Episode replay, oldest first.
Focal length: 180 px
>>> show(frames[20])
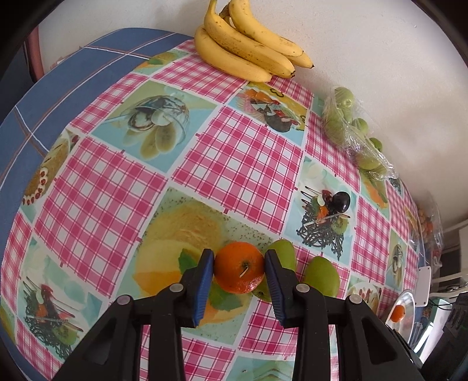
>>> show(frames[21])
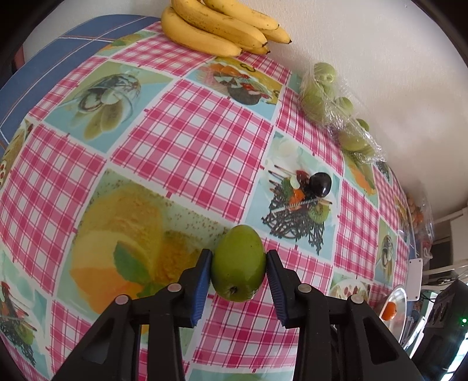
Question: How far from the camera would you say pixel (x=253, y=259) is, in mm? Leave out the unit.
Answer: 107

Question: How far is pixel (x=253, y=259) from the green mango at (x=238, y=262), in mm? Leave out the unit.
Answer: 10

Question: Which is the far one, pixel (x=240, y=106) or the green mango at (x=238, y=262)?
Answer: pixel (x=240, y=106)

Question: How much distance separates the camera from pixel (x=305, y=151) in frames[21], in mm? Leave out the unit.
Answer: 205

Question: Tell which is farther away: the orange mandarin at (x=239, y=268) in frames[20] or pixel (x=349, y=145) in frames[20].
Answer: pixel (x=349, y=145) in frames[20]

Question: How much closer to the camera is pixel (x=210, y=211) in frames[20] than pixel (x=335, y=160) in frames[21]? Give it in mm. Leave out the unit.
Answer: 62

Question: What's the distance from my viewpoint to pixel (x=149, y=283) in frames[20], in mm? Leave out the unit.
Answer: 131

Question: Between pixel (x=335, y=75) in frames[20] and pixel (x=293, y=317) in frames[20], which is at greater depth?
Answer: pixel (x=335, y=75) in frames[20]

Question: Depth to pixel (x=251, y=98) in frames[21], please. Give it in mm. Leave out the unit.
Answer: 196

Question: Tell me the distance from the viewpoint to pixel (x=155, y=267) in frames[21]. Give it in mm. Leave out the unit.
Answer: 116

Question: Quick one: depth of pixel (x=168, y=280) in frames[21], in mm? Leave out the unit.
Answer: 117

